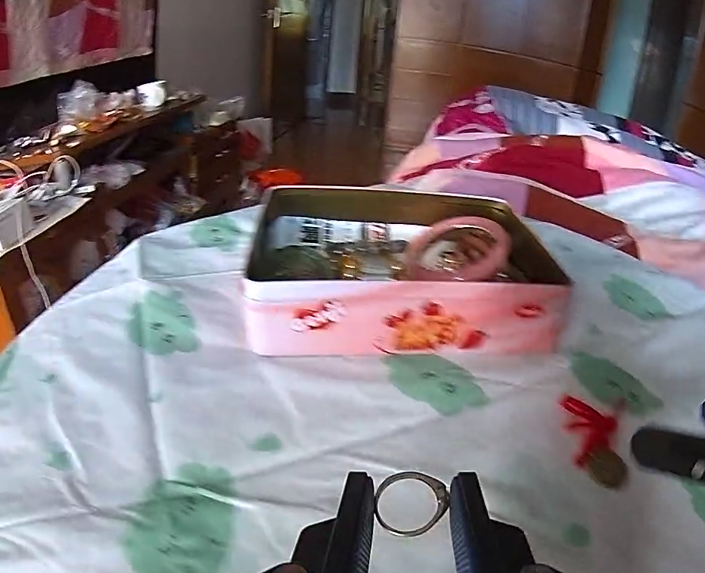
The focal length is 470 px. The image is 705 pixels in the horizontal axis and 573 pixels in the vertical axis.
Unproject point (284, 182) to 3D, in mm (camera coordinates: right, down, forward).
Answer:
(-358, -544, 2362)

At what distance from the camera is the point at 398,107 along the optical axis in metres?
3.06

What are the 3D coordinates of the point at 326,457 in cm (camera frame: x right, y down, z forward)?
(-1.3, 7.6, 19.9)

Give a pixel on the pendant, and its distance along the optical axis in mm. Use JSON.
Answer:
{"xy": [604, 468], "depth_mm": 192}

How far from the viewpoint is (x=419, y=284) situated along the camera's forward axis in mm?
248

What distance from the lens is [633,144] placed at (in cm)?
116.0

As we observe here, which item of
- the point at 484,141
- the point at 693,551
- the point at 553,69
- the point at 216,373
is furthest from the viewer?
the point at 553,69

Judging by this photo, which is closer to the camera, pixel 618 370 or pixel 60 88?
pixel 618 370

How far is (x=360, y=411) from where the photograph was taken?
0.23 meters

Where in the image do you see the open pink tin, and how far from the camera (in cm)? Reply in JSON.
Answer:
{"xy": [403, 315], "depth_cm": 25.6}

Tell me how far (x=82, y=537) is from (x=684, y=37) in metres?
3.75

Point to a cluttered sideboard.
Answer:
(85, 163)

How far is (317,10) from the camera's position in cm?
359.1

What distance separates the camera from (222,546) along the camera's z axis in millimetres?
157

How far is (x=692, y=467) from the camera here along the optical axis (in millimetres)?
128

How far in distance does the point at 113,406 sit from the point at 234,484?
0.08m

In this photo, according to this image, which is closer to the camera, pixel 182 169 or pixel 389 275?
pixel 389 275

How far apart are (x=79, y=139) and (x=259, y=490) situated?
4.271ft

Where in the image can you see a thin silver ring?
(409, 512)

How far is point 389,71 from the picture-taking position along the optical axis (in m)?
2.96

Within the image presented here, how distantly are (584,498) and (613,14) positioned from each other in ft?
9.81
